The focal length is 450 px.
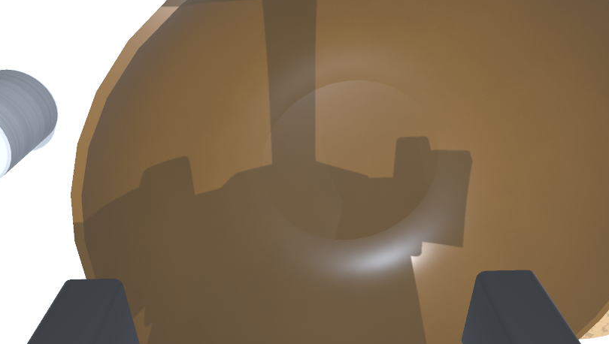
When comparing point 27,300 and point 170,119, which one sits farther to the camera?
point 27,300

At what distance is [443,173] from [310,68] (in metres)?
0.078

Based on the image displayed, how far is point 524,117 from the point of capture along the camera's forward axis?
0.584ft

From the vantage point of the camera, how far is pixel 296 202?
0.206 m

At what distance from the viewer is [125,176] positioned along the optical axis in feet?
0.505

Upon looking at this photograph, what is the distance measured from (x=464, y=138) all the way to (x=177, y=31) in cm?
12.7

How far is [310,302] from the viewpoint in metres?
0.216

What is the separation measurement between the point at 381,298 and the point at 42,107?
16.8cm

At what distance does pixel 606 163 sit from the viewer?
0.163m

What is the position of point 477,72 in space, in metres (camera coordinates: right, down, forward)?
(0.067, -0.038, 0.174)

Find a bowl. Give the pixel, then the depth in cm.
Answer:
(352, 166), 19.9 cm

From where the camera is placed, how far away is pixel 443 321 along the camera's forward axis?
0.210 m

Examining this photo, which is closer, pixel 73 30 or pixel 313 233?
pixel 73 30

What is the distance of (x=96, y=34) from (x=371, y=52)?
4.11 inches

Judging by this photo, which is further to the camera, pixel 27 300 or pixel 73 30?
pixel 27 300

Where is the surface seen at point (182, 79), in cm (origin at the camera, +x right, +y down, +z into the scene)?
(-4.1, -3.1, 15.1)

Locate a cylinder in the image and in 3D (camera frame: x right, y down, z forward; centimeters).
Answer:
(13, 120), at (-9.8, -1.7, 15.2)

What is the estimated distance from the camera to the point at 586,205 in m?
0.175

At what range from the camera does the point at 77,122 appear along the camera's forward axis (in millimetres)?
186
